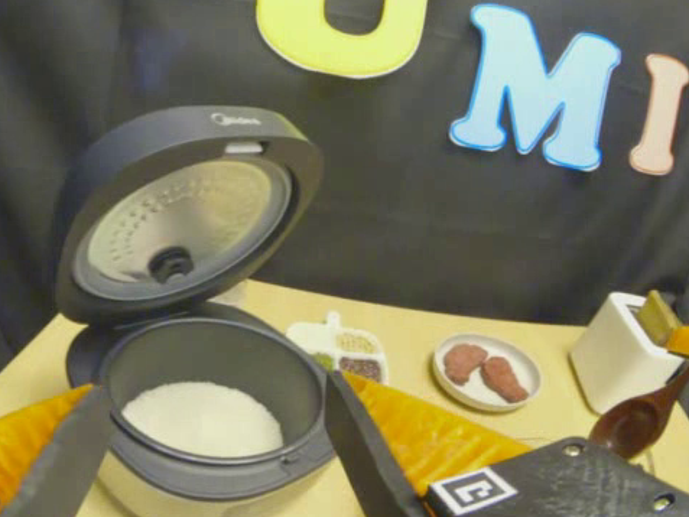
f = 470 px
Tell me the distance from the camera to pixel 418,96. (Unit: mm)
Depth: 806 mm.
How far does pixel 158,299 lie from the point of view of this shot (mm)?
453 mm.
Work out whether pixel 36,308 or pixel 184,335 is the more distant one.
Pixel 36,308 is farther.
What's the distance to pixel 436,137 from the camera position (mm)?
The depth is 847 mm.
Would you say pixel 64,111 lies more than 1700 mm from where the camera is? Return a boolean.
False
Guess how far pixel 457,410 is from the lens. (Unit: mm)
Somewhere near 698 mm.
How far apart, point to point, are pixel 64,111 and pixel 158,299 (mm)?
The distance is about 554 mm.
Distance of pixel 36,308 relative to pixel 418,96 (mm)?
It comes to 1000 mm.
